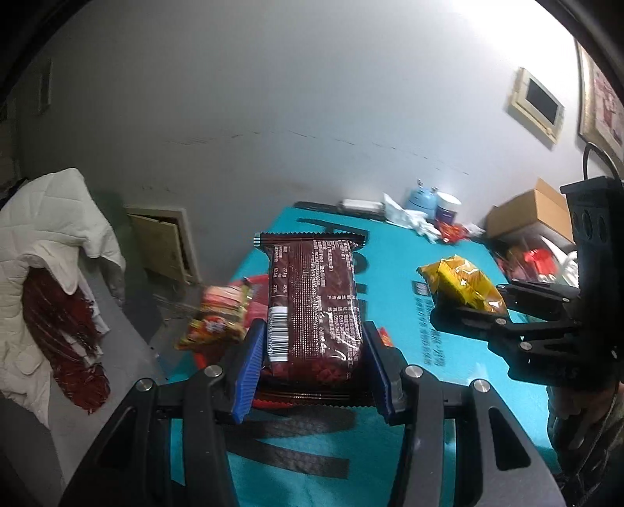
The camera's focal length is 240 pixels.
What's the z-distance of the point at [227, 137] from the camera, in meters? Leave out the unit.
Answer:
0.628
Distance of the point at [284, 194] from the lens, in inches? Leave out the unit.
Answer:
27.9
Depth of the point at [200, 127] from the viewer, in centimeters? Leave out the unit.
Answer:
61.5
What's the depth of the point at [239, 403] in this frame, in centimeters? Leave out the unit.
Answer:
6.8
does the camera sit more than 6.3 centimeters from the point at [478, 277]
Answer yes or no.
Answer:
Yes
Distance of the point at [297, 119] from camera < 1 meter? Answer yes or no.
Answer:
Yes
